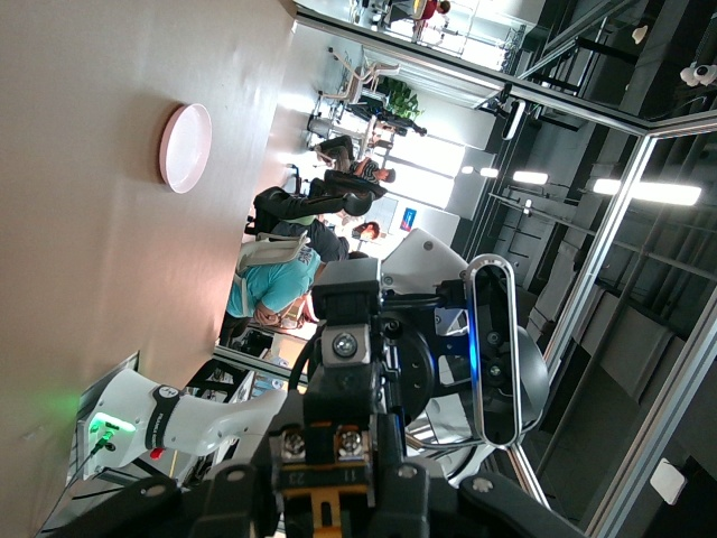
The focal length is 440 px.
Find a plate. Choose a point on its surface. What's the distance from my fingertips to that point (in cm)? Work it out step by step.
Where the fingertips would meet: at (334, 438), depth ≈ 16.4 cm
Plate: at (185, 146), depth ≈ 88.1 cm
Ahead = object depth − fingertip depth = 88.1 − 16.4 = 71.7 cm
Right of the fingertips ≈ -35.0 cm
Down from the fingertips ≈ -32.2 cm
Distance = √(ahead² + right² + down²) = √(71.7² + (-35.0)² + (-32.2)²) = 86.0 cm
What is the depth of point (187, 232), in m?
1.048
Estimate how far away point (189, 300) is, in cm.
120.3
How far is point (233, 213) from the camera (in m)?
1.354
